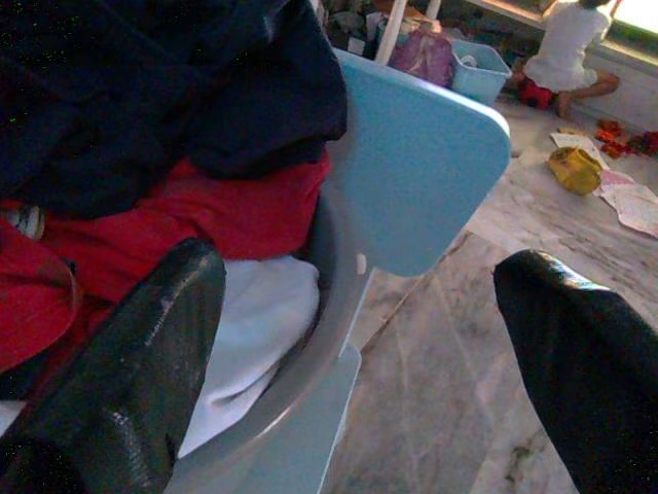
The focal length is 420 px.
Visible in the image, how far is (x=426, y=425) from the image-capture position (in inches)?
32.83

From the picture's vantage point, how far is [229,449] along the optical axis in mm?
160

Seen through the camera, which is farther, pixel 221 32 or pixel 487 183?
pixel 487 183

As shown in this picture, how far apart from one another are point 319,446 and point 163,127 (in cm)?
37.5

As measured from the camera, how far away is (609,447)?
0.216ft

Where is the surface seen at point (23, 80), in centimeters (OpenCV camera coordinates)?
(-15.7, -8.4, 21.4)

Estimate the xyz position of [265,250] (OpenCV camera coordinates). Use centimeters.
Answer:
(-4.3, 0.5, 28.7)

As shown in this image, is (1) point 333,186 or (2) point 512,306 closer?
(2) point 512,306

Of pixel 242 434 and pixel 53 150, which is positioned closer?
pixel 242 434

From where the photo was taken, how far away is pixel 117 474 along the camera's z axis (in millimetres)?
58

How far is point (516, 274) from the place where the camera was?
0.094 metres

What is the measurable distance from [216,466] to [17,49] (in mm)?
232

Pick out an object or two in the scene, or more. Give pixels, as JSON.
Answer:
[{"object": "person", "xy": [567, 46]}]

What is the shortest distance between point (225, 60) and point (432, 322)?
838 mm

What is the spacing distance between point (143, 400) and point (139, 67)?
24.1 centimetres

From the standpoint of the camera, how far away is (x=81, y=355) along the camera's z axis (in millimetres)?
62

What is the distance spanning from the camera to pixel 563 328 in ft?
0.249

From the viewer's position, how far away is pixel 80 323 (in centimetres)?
20.2
